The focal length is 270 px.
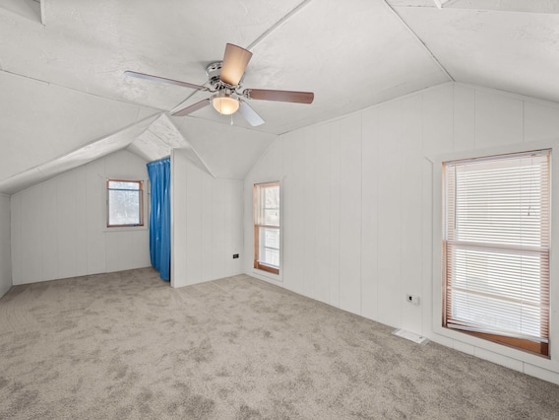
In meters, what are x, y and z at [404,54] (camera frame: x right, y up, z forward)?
(0.97, 1.19, 2.10)

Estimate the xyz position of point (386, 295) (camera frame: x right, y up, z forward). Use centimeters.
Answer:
(123, -98, 313)

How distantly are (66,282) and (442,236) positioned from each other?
587 centimetres

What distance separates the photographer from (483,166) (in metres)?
2.50

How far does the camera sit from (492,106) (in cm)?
239

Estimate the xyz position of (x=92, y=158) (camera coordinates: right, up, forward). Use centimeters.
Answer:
(-312, 86, 445)

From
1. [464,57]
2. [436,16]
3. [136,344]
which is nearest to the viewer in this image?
[436,16]

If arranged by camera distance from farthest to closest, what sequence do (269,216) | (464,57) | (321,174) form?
1. (269,216)
2. (321,174)
3. (464,57)

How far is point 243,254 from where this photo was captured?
533cm

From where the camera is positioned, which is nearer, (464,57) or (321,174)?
(464,57)

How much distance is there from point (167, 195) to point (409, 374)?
4.39 meters

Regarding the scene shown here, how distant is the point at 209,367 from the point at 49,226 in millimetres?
4520

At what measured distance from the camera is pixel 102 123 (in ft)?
10.2

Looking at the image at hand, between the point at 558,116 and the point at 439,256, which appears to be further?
the point at 439,256

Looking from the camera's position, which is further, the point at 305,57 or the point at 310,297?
the point at 310,297

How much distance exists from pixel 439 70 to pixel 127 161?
5652mm

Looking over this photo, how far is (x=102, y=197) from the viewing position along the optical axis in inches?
213

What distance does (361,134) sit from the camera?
11.0ft

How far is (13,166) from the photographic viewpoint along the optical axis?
3051 millimetres

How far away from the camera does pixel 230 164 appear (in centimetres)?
470

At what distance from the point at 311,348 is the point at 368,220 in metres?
1.59

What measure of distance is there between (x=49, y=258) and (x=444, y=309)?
6216 millimetres

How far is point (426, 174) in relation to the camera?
2807mm
